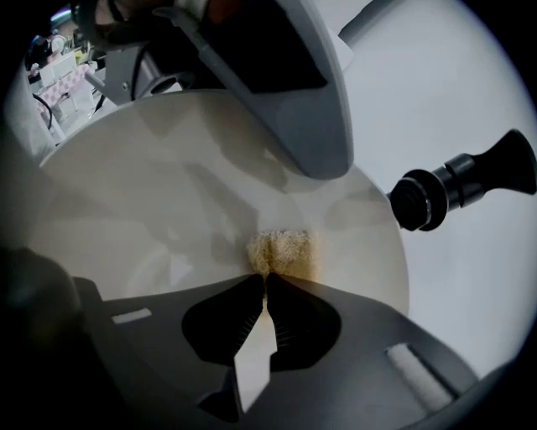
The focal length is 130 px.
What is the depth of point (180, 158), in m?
0.075
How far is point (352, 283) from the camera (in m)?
0.098
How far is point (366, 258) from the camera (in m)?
0.093
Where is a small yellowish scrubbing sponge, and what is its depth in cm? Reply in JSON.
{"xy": [281, 252], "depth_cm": 9.5}
